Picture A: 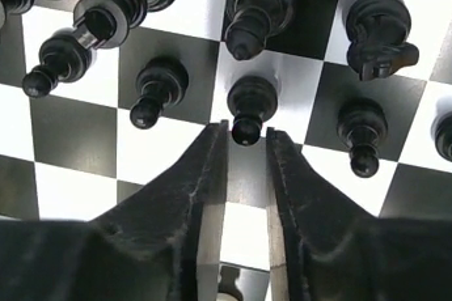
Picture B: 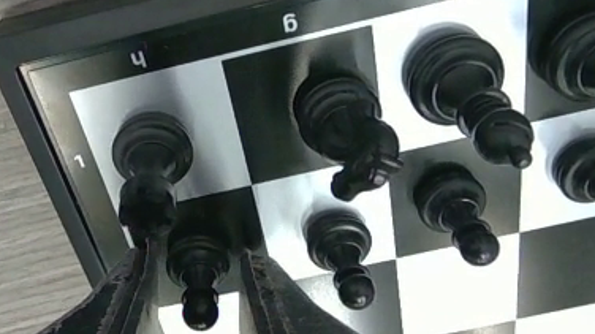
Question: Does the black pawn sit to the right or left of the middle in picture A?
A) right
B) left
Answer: A

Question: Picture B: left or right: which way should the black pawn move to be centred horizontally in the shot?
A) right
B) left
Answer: B

